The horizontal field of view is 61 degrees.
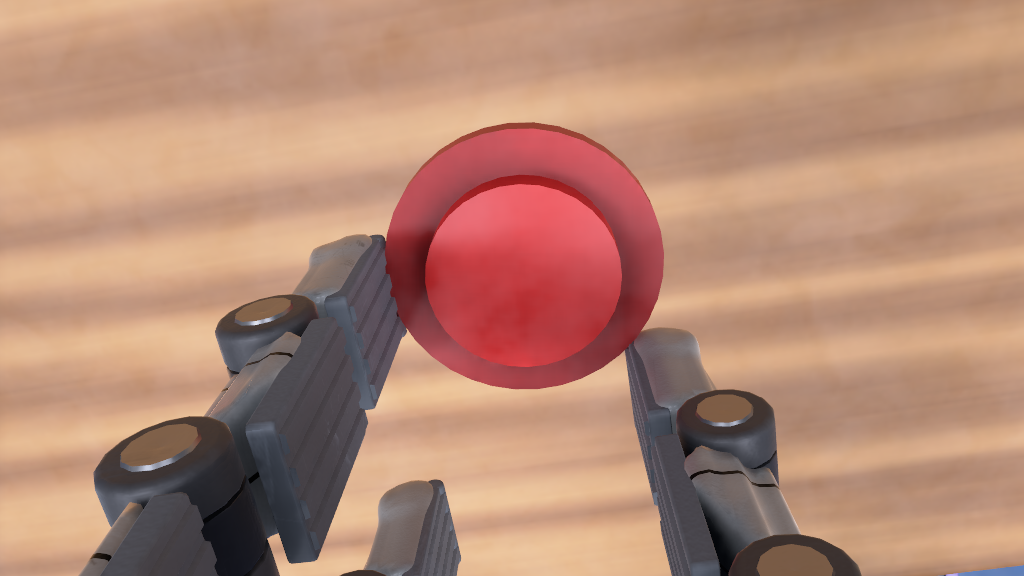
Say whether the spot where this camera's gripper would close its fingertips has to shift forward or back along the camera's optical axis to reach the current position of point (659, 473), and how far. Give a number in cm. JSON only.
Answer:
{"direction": "back", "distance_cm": 2.6}

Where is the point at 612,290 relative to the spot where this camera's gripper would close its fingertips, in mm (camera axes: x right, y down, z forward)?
(15, -28, -2)

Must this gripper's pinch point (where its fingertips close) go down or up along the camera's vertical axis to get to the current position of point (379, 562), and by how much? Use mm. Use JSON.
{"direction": "down", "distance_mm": 21}

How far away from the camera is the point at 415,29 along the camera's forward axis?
36.0cm

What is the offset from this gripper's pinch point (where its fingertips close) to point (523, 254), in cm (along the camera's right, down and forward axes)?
(0.0, -3.4, -0.6)

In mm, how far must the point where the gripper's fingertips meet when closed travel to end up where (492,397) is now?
278

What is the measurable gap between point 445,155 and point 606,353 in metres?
0.047

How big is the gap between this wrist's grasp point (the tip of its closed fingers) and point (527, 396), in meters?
0.277

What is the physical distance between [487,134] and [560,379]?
4.9cm

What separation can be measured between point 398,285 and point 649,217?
47 millimetres

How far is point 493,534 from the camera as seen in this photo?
0.460 m

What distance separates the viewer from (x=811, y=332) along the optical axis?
0.409 meters

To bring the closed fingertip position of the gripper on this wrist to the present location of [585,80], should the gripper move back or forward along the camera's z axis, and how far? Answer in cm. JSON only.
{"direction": "forward", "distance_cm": 21.5}

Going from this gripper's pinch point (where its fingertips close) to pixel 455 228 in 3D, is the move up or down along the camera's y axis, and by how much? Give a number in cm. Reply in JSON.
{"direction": "up", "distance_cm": 3.9}

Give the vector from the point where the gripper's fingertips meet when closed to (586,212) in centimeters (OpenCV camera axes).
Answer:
(1.0, -4.1, -0.7)

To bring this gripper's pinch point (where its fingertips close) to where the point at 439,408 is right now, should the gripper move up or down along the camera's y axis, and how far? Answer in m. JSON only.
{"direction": "down", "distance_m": 0.031}

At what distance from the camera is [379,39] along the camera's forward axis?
0.362 m

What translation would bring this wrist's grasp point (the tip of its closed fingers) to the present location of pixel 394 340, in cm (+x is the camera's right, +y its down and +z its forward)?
(-2.3, -1.9, 0.2)

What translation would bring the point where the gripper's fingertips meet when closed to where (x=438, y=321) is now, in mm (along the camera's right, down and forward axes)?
(-16, -22, 8)

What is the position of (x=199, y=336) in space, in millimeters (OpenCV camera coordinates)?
(-151, 23, 419)
